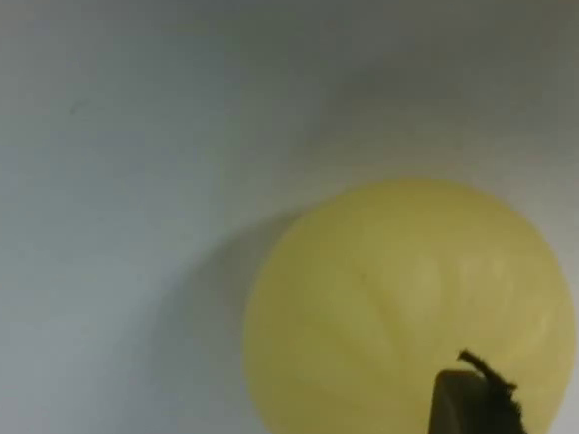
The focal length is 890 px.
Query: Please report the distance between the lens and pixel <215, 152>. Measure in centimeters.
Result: 16.1 centimeters.
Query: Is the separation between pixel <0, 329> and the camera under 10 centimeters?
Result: No.
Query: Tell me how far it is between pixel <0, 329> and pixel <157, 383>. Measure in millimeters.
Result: 31 millimeters.
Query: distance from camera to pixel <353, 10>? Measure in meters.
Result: 0.157 meters.
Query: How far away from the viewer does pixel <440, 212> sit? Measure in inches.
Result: 6.1 inches.
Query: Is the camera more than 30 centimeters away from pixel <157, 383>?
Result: No.
